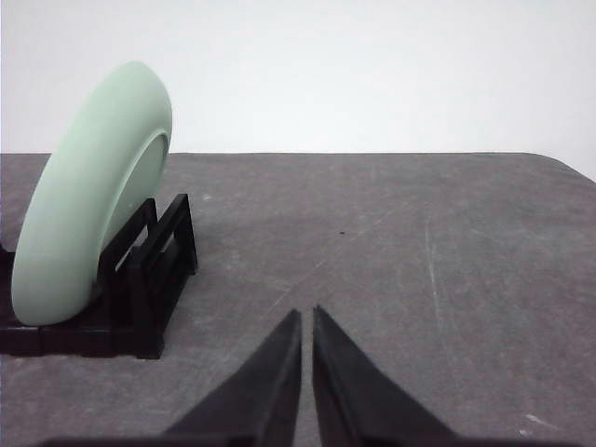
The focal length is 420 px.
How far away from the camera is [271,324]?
1.095 ft

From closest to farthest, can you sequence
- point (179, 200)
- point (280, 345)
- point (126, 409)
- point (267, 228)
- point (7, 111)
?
point (280, 345) < point (126, 409) < point (179, 200) < point (267, 228) < point (7, 111)

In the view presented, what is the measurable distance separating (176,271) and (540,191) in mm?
490

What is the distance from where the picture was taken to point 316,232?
469 mm

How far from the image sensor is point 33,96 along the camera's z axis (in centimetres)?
68.3

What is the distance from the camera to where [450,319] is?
0.339 meters

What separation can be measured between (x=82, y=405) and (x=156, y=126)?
0.186 m

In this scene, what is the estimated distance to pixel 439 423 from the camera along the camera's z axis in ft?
0.234

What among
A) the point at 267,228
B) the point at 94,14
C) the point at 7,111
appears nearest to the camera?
the point at 267,228

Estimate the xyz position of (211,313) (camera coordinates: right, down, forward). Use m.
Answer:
(-0.077, 0.074, 0.345)

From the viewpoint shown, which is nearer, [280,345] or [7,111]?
[280,345]

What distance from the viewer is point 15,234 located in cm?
46.3

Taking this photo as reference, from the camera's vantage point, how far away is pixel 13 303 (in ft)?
0.783

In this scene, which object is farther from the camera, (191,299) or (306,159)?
(306,159)

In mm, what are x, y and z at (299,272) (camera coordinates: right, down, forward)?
(-6, 47, 398)

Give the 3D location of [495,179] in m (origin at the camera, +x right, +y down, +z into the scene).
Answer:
(0.277, -0.063, 0.617)

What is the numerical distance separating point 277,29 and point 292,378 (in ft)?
2.102

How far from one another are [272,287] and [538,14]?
1.940 feet

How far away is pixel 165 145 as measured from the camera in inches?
13.16

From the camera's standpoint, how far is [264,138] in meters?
0.717

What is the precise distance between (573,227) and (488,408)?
1.018 ft

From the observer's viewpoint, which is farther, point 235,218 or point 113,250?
point 235,218

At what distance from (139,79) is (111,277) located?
13.0 cm
